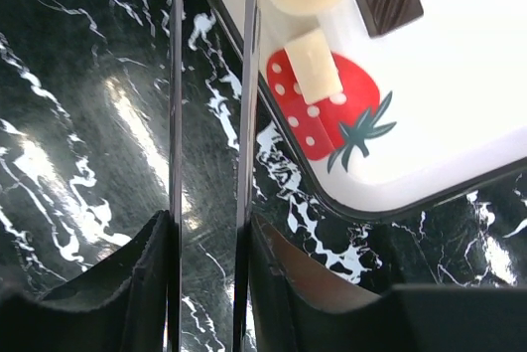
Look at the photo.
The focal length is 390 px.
TCP advance needed to reach the tray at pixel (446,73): 9.8 cm
the chocolate at pixel (389,3) offset from gripper (L/R): right by 9.1 cm
the tray left-right relation to gripper: right
